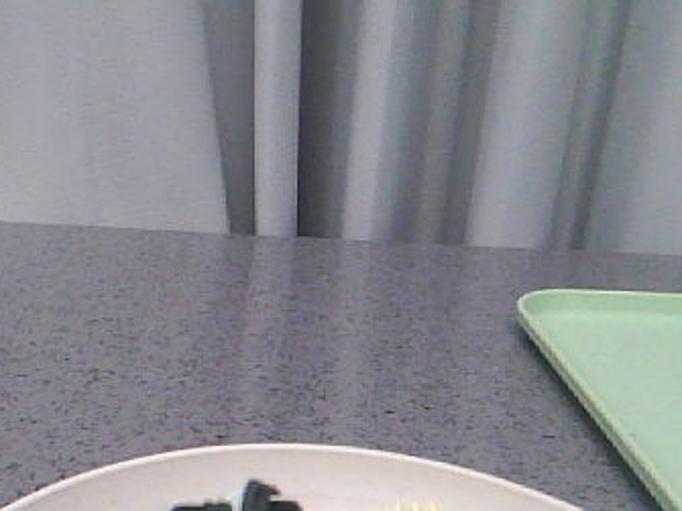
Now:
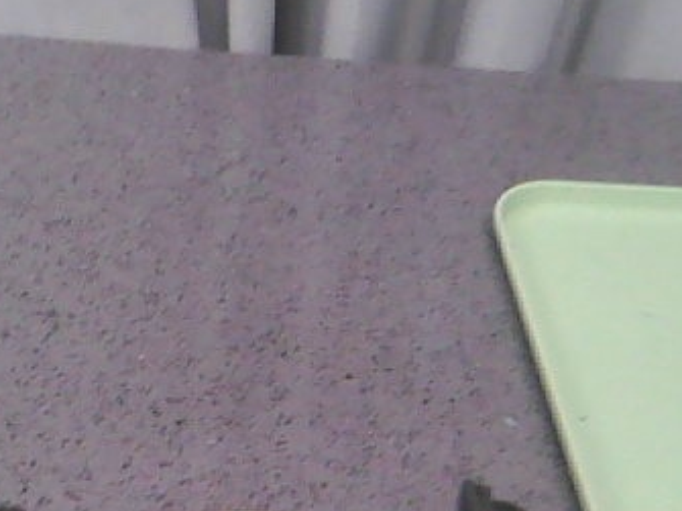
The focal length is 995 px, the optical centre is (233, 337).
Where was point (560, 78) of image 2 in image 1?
[565, 253]
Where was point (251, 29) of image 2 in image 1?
[276, 218]
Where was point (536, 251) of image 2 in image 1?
[563, 337]
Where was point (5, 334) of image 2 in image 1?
[45, 378]
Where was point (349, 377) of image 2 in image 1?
[389, 407]
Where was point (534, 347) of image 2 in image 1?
[573, 377]
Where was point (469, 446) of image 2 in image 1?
[519, 449]
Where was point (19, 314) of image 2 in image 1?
[60, 366]
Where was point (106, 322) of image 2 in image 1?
[145, 372]
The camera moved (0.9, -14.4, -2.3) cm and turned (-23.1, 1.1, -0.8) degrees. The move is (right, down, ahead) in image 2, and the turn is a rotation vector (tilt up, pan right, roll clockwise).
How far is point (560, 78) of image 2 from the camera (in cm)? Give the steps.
In image 1: (565, 253)
Lens distortion: small
Corrected for the turn = (565, 253) rotated by (23.1, -1.1, 0.8) degrees = (588, -183)
Shift in y = -183 - 78 = -261 px
Pixels from centre = -183 - 337 = -520 px
Depth = (focal length * move down - pixels from centre * move ahead) / shift = (995 * (-14.4) - (-520) * (-2.3)) / (-261) = (-14328 - 1196) / (-261) = -15524 / (-261) = 59.5 cm
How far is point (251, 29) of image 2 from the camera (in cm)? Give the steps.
In image 1: (276, 218)
Lens distortion: small
Corrected for the turn = (276, 218) rotated by (23.1, -1.1, 0.8) degrees = (266, -235)
Shift in y = -235 - 29 = -264 px
Pixels from centre = -235 - 337 = -572 px
Depth = (focal length * move down - pixels from centre * move ahead) / shift = (995 * (-14.4) - (-572) * (-2.3)) / (-264) = (-14328 - 1315.6) / (-264) = -15643.6 / (-264) = 59.3 cm
